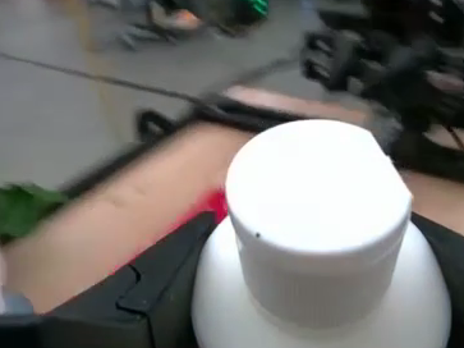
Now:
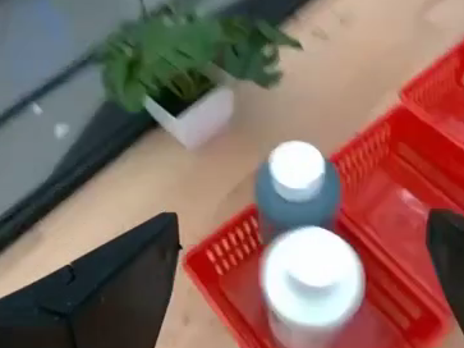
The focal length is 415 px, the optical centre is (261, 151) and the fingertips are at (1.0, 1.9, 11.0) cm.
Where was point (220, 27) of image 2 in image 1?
out of view
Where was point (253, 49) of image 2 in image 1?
[13, 204]
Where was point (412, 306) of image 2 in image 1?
out of view
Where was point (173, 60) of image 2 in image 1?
out of view
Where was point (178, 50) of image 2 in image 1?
out of view
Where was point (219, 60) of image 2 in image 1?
out of view
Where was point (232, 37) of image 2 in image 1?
out of view
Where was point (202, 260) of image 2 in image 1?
out of view
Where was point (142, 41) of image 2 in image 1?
out of view
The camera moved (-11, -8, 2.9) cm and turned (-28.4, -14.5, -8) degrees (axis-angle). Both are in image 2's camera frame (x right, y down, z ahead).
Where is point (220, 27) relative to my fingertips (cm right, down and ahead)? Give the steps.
In image 1: out of view, so can't triangulate
Depth ~ 33.5 cm
Right of the camera = (x - centre x) * depth / focal length = (220 - 261) * 33.5 / 415 = -3.3 cm
Down from the camera = (y - centre y) * depth / focal length = (27 - 151) * 33.5 / 415 = -10.0 cm
From the fingertips = (right, down, depth) - fingertips = (-3.3, -10.0, 33.5) - (1.0, 1.9, 11.0) = (-4.3, -11.9, 22.5) cm
Between the fingers? no
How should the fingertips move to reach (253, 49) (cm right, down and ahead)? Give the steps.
In image 1: (13, 204)
Lens distortion: small
Corrected for the turn = (13, 204) rotated by (28.4, 14.5, 8) degrees = (137, -32)
Shift in x = 137 - 253 = -116 px
Pixels from centre = 137 - 261 = -124 px
Depth = (focal length * move right - pixels from centre * move ahead) / shift = (415 * (-11) - (-124) * 2.9) / (-116) = (-4565 - (-359.6)) / (-116) = -4205.4 / (-116) = 36.3 cm
Right of the camera = (x - centre x) * depth / focal length = (253 - 261) * 36.3 / 415 = -0.7 cm
Down from the camera = (y - centre y) * depth / focal length = (49 - 151) * 36.3 / 415 = -8.9 cm
From the fingertips = (right, down, depth) - fingertips = (-0.7, -8.9, 36.3) - (1.0, 1.9, 11.0) = (-1.7, -10.8, 25.3) cm
Between the fingers? no
